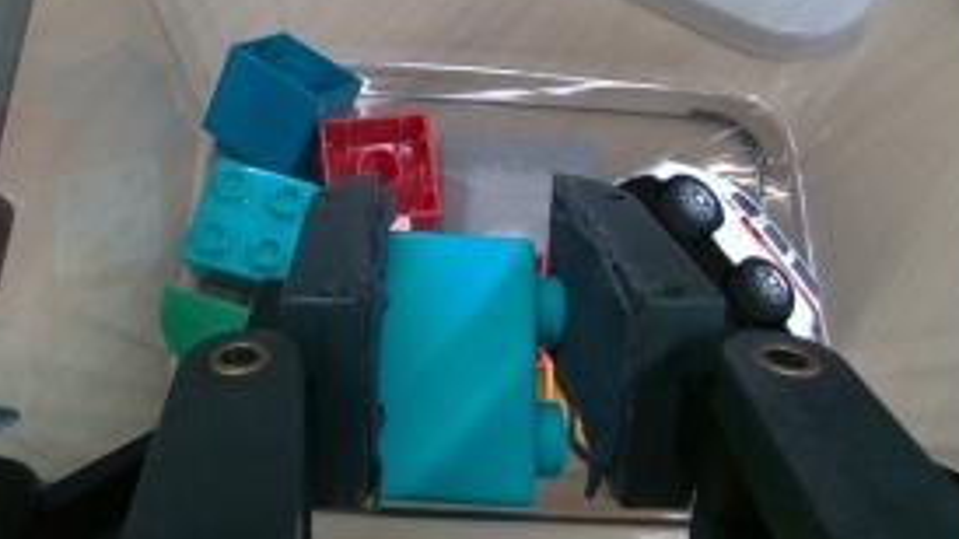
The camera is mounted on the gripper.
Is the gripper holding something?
Yes, it is.

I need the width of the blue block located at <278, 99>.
3.1 centimetres, roughly.

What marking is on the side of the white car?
A red stripe

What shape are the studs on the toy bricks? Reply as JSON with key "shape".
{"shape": "round"}

